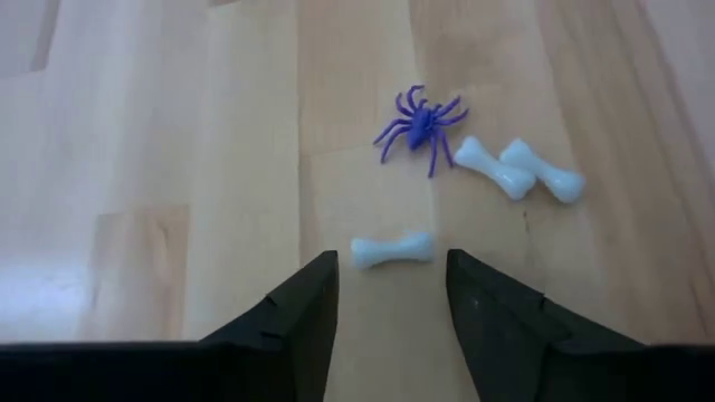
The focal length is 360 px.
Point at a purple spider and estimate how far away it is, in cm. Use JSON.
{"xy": [420, 124], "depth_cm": 12.0}
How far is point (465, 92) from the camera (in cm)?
12.1
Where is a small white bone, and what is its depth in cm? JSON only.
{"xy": [391, 248], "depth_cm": 11.2}
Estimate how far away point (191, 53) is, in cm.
15.2
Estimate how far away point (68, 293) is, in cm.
13.4
